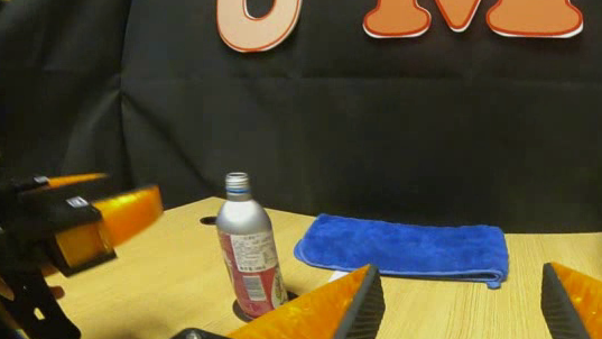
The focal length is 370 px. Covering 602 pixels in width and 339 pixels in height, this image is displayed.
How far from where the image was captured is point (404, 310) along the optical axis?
1.337 ft

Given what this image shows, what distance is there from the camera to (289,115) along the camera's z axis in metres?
0.720

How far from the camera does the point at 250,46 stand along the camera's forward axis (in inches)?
28.75

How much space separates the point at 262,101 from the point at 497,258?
0.561m

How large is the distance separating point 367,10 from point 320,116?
238mm

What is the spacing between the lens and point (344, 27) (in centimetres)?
58.8

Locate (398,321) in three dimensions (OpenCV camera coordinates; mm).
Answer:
(95, 209, 385)

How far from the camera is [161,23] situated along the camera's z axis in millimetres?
861

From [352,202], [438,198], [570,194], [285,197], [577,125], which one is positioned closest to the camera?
[577,125]

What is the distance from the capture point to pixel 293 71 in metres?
0.682

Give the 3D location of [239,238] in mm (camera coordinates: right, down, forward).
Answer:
(-69, 80, 365)

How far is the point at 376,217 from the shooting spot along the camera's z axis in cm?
68.6

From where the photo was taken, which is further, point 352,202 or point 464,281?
point 352,202

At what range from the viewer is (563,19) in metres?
0.373

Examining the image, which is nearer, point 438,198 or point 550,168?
point 550,168

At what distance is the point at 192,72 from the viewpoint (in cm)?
86.6

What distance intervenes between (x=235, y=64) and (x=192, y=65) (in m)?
0.167

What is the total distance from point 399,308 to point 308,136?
41.3cm

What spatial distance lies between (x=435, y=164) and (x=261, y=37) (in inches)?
17.89

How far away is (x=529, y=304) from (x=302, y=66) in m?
0.590

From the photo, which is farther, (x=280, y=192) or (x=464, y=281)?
(x=280, y=192)

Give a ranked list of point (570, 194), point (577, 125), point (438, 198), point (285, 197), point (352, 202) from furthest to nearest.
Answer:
1. point (285, 197)
2. point (352, 202)
3. point (438, 198)
4. point (570, 194)
5. point (577, 125)

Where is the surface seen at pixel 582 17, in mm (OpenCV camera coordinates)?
(394, -252, 354)
